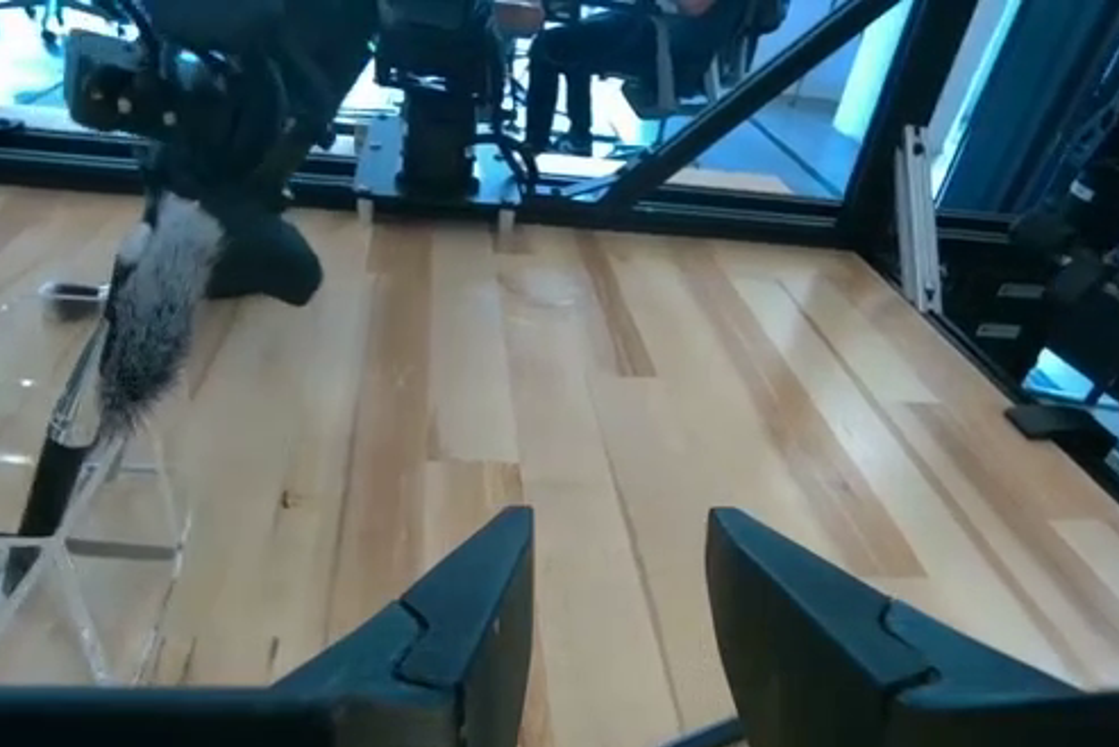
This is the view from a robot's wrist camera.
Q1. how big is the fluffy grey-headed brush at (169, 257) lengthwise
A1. About 7.0 cm.

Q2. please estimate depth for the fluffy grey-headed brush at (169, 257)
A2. About 19.8 cm.

